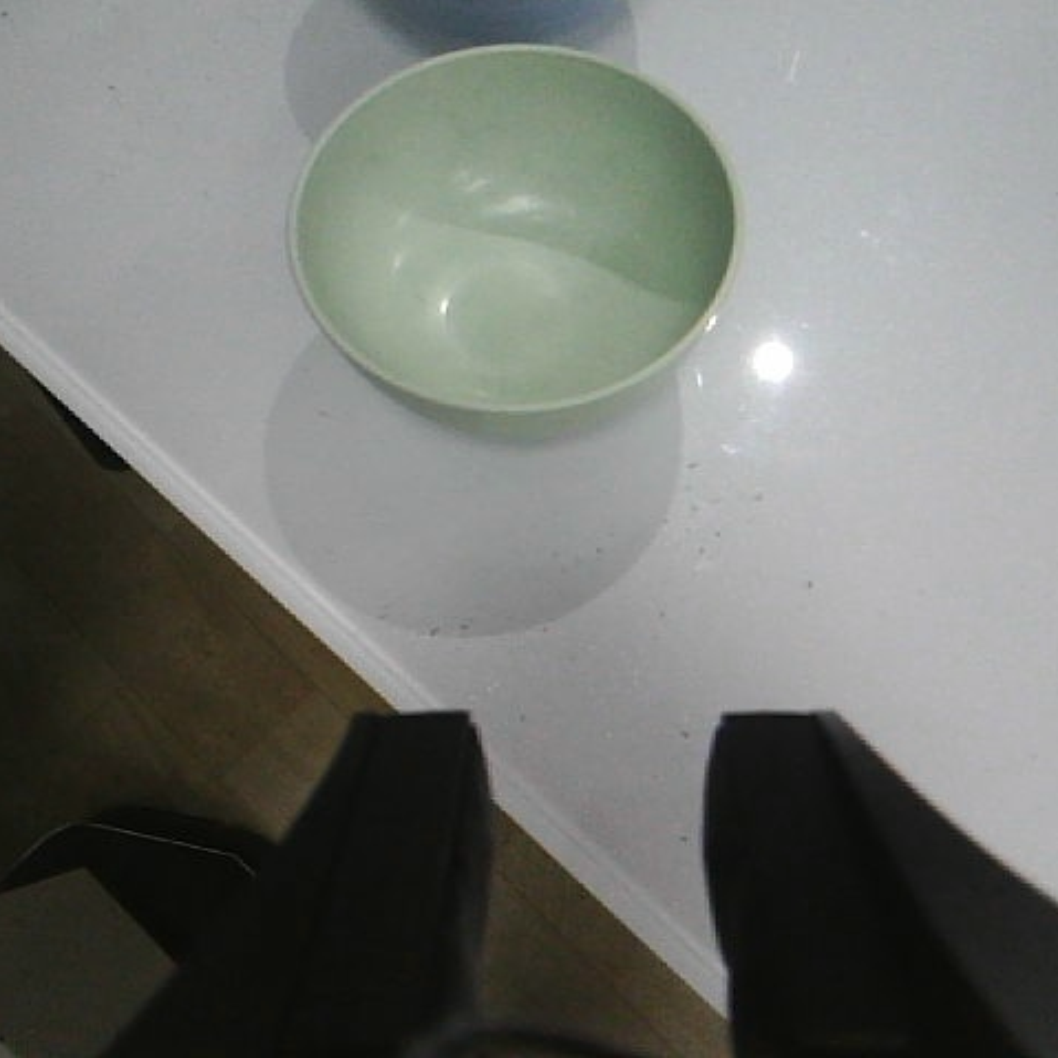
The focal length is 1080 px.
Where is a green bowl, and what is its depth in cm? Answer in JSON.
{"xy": [513, 224], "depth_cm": 37.3}
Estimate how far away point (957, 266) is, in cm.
38.8
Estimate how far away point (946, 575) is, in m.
0.340
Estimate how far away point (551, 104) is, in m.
0.358
